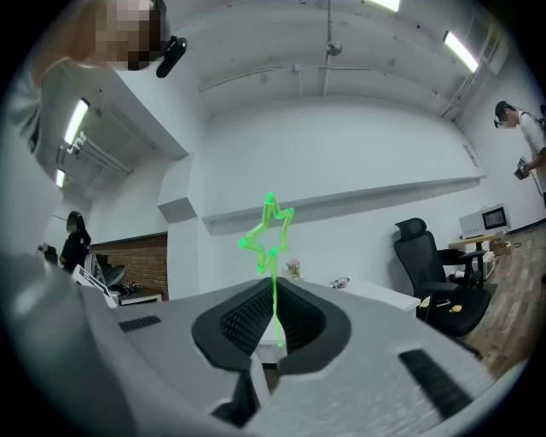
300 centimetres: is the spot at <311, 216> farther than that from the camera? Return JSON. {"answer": false}
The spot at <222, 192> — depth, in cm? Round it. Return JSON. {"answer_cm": 116}
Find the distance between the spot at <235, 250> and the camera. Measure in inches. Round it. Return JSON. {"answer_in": 45}
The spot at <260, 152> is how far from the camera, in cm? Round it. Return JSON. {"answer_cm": 123}
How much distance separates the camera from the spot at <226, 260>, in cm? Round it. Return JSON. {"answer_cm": 113}
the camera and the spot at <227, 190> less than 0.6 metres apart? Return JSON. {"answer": false}
